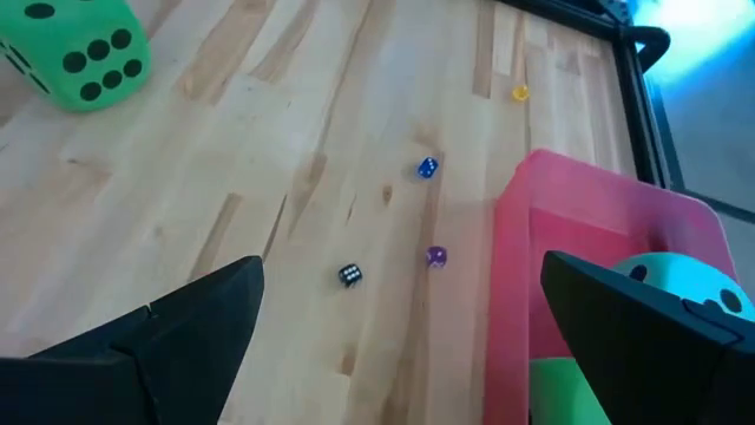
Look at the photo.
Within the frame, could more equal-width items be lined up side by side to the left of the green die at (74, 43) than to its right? no
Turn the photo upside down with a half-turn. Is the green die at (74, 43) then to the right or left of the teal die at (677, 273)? right
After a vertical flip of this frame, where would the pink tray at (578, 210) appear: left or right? right
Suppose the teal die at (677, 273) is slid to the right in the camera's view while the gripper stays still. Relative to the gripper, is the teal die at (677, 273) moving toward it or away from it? away from it
